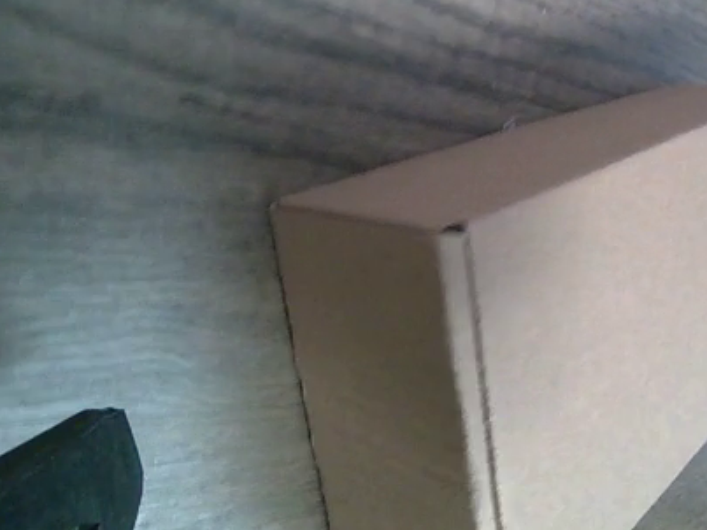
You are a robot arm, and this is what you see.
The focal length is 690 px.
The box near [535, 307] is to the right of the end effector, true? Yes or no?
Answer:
Yes
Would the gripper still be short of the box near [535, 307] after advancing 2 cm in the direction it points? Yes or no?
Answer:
Yes
